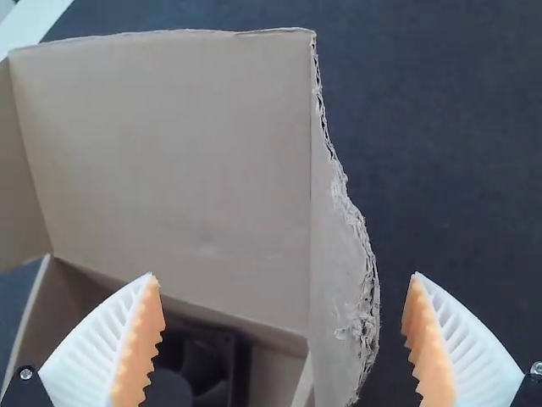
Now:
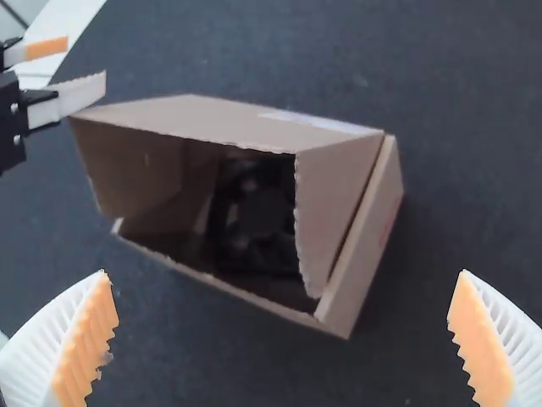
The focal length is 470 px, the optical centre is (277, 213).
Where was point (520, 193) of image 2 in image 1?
hidden
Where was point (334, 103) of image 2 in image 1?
hidden
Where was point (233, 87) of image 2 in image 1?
hidden
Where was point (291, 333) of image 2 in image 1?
out of view
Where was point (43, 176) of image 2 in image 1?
out of view
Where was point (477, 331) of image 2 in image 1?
on the gripper
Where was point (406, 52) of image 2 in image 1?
[373, 165]
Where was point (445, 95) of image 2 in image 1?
[421, 236]
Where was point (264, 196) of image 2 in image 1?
[169, 382]
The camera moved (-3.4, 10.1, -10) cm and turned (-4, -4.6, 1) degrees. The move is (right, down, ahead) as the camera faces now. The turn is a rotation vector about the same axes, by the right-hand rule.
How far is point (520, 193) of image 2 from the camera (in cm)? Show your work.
In image 1: hidden, so can't triangulate
Depth by eye ≈ 33.3 cm
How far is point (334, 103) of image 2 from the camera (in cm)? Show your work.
In image 1: hidden, so can't triangulate
Depth by eye ≈ 42.3 cm
